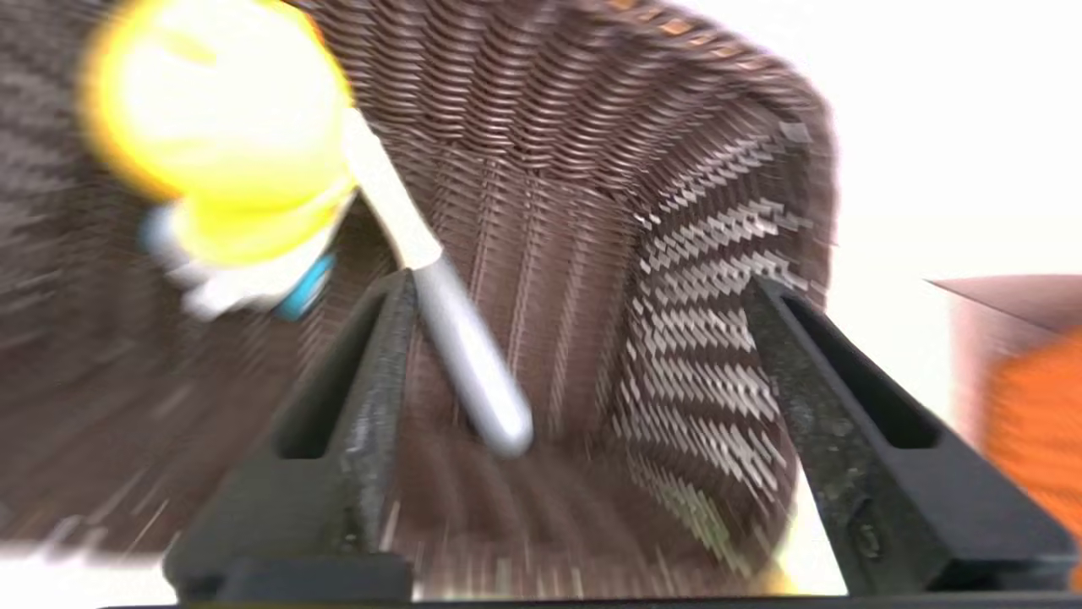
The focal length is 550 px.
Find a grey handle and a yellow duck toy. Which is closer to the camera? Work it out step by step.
Grey handle: pixel (490, 394), depth ≈ 22.5 cm
Yellow duck toy: pixel (220, 100), depth ≈ 12.2 cm
Depths: 12.2 < 22.5
Closer to the camera: yellow duck toy
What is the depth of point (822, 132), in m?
0.209
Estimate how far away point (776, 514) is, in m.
0.183
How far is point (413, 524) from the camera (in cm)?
15.8
